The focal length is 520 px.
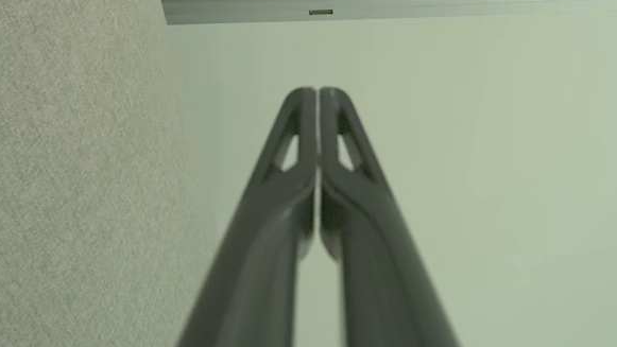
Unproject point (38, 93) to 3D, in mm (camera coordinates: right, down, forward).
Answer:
(-128, -37, 241)

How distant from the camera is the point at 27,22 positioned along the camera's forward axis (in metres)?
0.227

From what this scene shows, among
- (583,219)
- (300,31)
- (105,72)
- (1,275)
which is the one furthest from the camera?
(583,219)

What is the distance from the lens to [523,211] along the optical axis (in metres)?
1.005

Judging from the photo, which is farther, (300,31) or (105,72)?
(300,31)

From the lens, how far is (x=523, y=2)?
718mm

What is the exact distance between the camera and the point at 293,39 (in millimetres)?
766

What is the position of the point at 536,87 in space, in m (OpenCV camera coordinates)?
(0.366, -0.137, 0.816)

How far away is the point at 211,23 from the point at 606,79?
0.624m

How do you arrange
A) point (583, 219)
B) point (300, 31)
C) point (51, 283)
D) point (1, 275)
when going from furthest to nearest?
1. point (583, 219)
2. point (300, 31)
3. point (51, 283)
4. point (1, 275)

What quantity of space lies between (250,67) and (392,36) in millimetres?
227

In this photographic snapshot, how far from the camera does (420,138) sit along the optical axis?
0.890 m

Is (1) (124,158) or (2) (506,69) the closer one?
(1) (124,158)

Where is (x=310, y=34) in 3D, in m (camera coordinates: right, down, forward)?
(0.006, -0.209, 0.759)

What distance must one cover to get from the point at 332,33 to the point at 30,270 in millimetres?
595

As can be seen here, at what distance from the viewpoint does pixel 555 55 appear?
2.541 ft

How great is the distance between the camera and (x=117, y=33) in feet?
1.049

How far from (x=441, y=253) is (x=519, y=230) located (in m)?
0.158

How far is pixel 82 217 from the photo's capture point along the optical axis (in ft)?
0.942

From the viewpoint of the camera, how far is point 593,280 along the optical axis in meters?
1.137

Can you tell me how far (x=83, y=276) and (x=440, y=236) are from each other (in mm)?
856

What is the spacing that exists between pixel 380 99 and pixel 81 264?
2.044 feet

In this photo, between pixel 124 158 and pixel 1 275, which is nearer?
pixel 1 275
